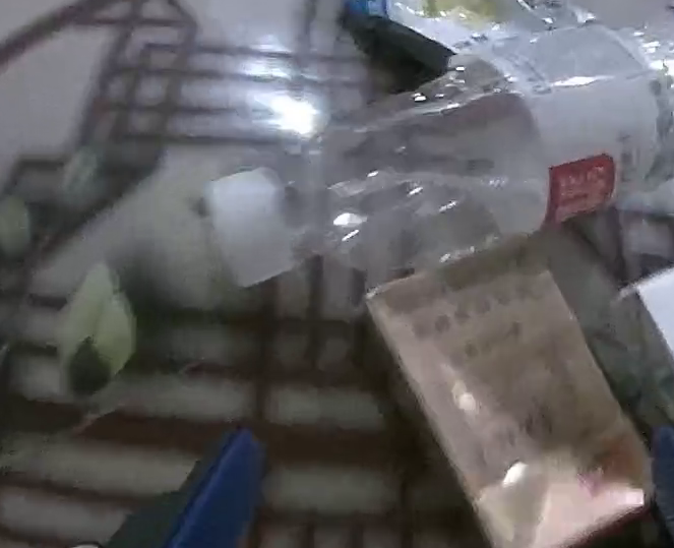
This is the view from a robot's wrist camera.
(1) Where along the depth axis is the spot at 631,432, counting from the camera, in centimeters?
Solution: about 15.8 centimeters
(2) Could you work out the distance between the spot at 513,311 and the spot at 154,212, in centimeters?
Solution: about 12.1 centimeters
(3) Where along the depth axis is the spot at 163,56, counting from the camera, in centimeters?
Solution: about 23.4 centimeters
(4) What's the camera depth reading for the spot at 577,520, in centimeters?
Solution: about 14.7 centimeters
